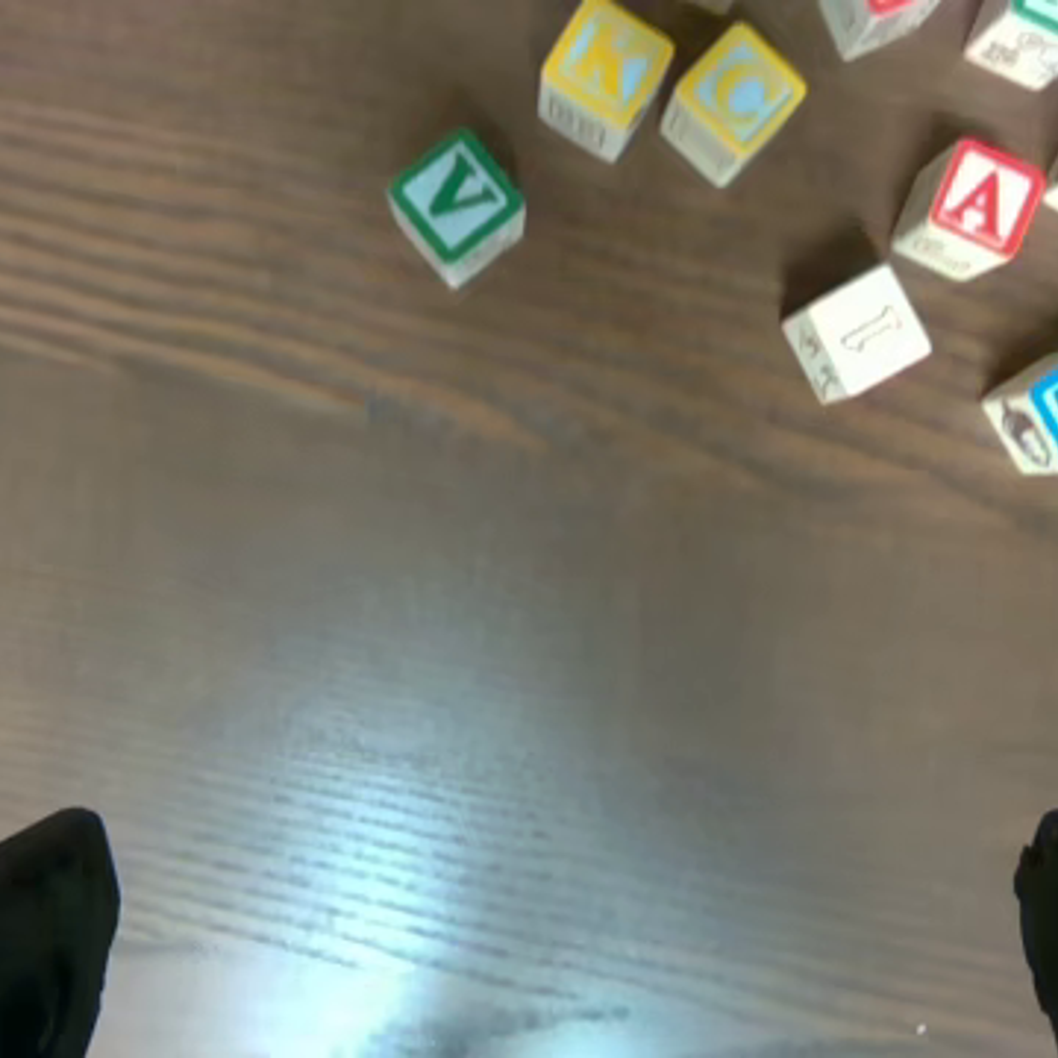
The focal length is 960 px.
To help someone find the wooden cube at 974,201, should I tell them to look right of the block at 739,98 in the image?
Answer: yes
Copying the photo's arrangement of the block at 739,98 and the wooden cube at 974,201 onto a shelf, which side would the block at 739,98 occupy, right or left?
Answer: left
